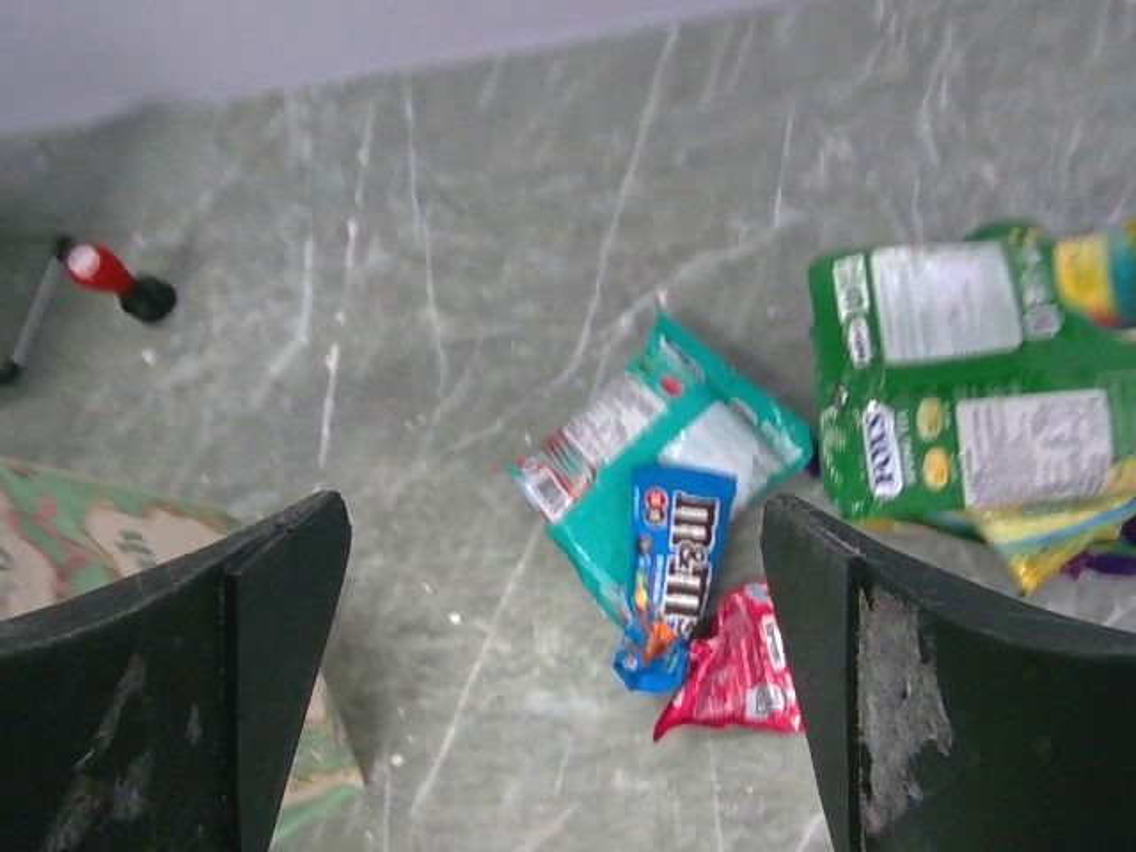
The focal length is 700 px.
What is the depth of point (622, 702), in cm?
42.8
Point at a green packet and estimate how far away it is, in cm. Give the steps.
Location: (977, 359)
Edges: (971, 235), (989, 508)
Size in pixels = √((989 − 971)² + (508 − 235)²) = 274 px
Real size ≈ 13.1 cm
Distance = focal length × real size ÷ size in pixels = 700 × 13.1 ÷ 274 = 33.5 cm
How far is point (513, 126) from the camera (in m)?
0.58
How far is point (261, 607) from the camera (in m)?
0.11
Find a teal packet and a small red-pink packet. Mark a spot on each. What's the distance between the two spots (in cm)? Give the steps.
Teal packet: at (680, 407), depth ≈ 43.8 cm
Small red-pink packet: at (739, 682), depth ≈ 40.2 cm
Difference across the image ≈ 16.2 cm
Depth difference = 43.8 − 40.2 = 3.6 cm
Total distance = √(difference across the image² + depth difference²) = √(16.2² + 3.6²) = 16.6 cm
